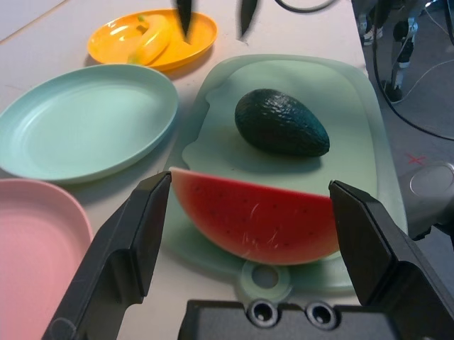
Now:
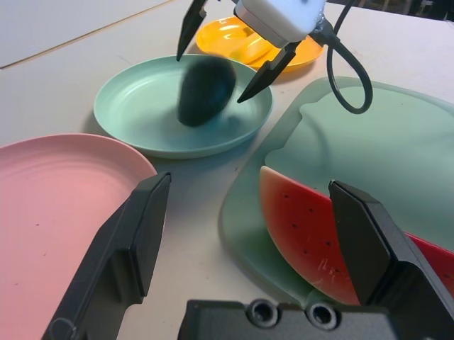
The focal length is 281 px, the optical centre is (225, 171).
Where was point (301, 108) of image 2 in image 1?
[207, 96]
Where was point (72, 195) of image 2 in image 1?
out of view
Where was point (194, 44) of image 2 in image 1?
[88, 56]
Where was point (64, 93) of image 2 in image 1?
out of view
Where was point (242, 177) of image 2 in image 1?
hidden
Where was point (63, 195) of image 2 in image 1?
out of view
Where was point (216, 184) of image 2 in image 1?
hidden
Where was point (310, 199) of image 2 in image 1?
[217, 186]
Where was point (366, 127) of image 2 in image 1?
hidden
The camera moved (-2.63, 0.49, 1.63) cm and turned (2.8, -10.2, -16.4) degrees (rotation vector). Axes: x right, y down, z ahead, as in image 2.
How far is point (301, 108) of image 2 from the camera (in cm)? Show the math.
Match in image 1: (207, 96)
Lens distortion: small
Without the rotation = (207, 96) rotated by (-2.8, 10.2, 16.4) degrees = (276, 115)
Parallax in x = 276 - 301 = -25 px
Pixels from centre = 276 - 225 = 51 px
Depth = (focal length * move right - pixels from centre * move ahead) / parallax = (281 * (-2.63) - 51 * 1.63) / (-25) = (-739.03 - 83.13) / (-25) = -822.16 / (-25) = 32.9 cm
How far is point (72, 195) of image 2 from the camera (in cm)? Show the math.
Match in image 1: out of view, so can't triangulate
Depth: about 24.4 cm
